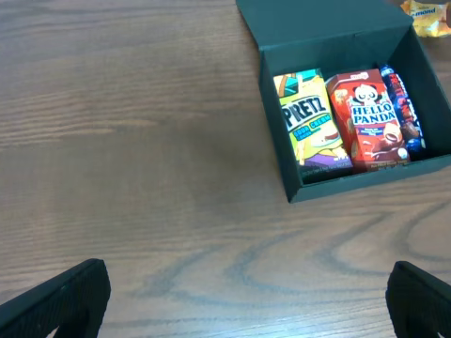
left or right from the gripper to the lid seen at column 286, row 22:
right
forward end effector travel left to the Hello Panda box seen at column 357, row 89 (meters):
0.32
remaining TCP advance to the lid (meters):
0.38
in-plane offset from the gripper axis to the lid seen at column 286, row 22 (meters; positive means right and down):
0.05, -0.07
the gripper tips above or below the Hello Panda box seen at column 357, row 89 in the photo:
below
